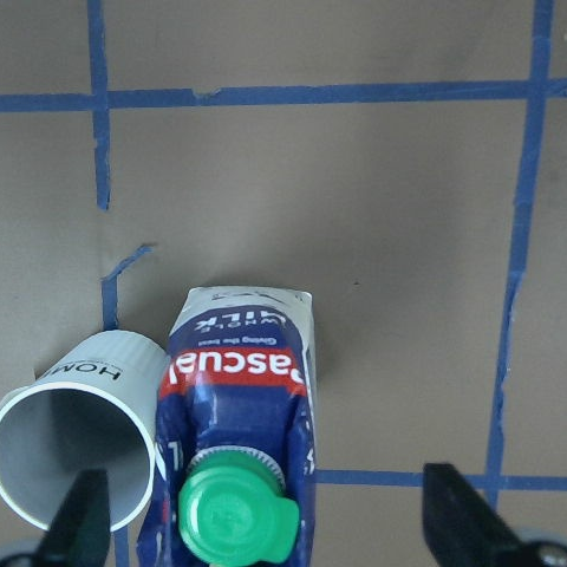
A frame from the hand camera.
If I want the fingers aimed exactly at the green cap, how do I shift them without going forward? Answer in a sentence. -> Getting the TCP in line with the green cap takes 0.8 cm to the left and 0.7 cm down.
